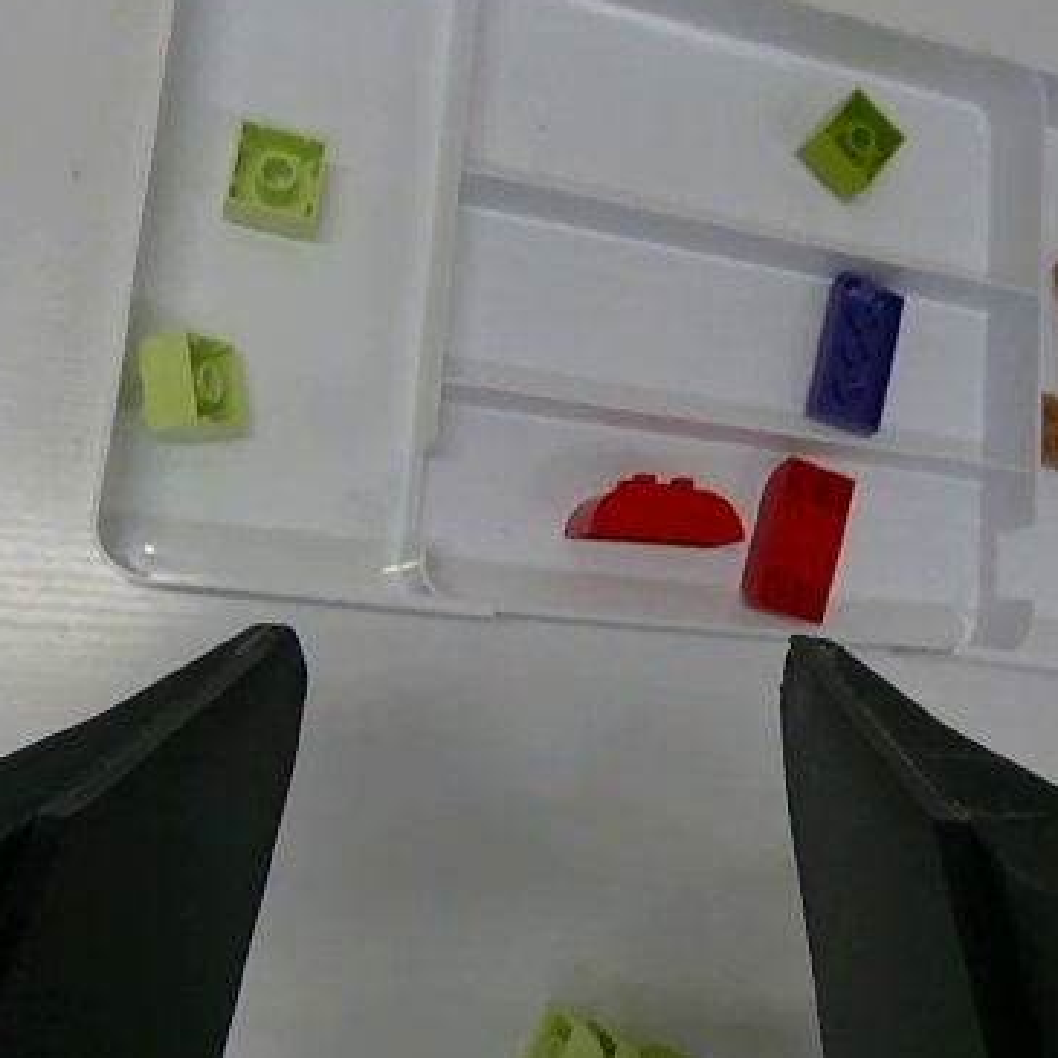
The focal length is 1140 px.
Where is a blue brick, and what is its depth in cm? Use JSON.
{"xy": [847, 389], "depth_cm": 49.2}
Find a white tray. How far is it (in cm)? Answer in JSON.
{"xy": [557, 288], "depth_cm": 46.1}
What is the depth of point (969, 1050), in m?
0.076
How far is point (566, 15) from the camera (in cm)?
47.3
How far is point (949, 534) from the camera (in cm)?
51.4
